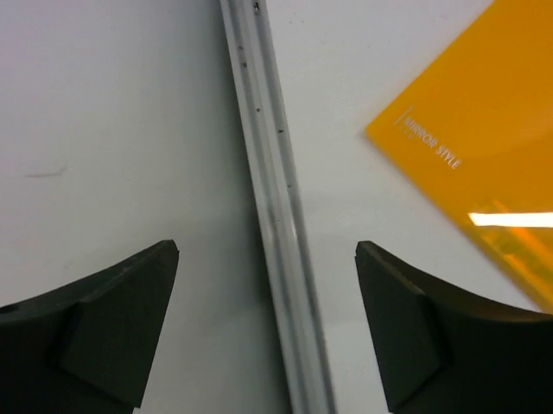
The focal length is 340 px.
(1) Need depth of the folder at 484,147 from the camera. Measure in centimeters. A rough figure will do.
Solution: Roughly 25 cm
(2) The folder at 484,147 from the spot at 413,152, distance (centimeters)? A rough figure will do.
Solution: Roughly 5 cm
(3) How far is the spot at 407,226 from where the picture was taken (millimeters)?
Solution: Roughly 274 mm
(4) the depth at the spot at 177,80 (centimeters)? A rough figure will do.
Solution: Roughly 35 cm
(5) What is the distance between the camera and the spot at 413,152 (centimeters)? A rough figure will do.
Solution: Roughly 27 cm
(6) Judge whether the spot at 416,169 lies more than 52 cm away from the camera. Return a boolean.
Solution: False
